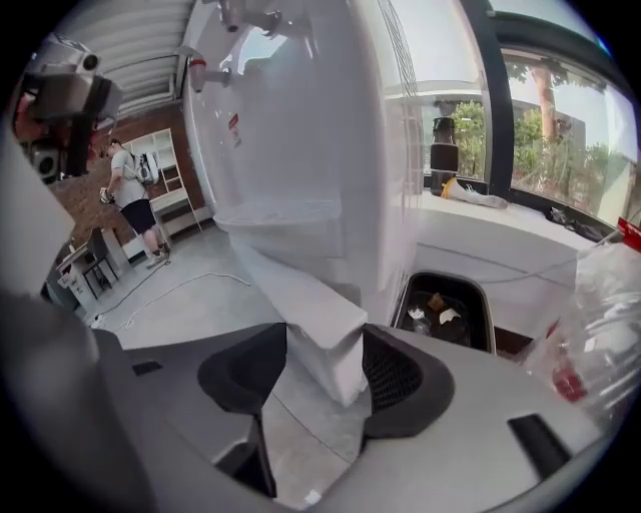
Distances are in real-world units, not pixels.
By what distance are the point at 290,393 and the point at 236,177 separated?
1.682ft

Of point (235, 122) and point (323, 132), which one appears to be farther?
point (235, 122)

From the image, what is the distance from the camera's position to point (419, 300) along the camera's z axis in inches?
13.96

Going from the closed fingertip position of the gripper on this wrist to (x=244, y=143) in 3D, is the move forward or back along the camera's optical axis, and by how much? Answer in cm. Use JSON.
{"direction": "forward", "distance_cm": 5.3}

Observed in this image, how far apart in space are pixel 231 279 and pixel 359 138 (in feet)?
3.216

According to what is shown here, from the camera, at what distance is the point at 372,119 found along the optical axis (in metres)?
0.063

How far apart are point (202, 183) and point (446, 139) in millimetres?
2943

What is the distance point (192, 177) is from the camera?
2.059 m

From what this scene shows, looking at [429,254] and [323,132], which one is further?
[429,254]

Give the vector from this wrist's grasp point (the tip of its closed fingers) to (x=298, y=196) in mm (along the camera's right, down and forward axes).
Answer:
(-15, -108, 36)

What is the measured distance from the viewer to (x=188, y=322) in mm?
569

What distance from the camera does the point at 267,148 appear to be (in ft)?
0.451

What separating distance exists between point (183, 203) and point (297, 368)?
10.390 ft

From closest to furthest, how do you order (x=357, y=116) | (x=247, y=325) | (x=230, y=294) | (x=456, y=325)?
(x=357, y=116) → (x=456, y=325) → (x=247, y=325) → (x=230, y=294)

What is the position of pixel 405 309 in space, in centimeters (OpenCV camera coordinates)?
(18.6, 12.5, 30.4)

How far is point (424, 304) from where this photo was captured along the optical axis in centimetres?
34.3

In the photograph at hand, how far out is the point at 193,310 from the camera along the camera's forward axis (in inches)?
25.09

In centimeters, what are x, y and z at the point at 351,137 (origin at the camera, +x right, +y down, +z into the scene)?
(1.7, -6.8, 7.6)

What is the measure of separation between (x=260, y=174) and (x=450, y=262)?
428mm

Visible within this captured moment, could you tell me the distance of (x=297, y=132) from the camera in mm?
105

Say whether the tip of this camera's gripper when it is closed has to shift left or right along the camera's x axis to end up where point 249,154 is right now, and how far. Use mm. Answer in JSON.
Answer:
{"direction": "left", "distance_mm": 84}

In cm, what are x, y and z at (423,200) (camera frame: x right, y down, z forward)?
(27.3, -14.1, 35.4)

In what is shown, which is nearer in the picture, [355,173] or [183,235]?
[355,173]

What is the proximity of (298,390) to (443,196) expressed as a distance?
69.7cm

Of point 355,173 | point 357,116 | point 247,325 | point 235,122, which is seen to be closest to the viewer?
point 357,116

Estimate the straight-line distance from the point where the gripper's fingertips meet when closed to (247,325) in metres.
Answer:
0.577

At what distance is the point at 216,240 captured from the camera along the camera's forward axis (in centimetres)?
149.9
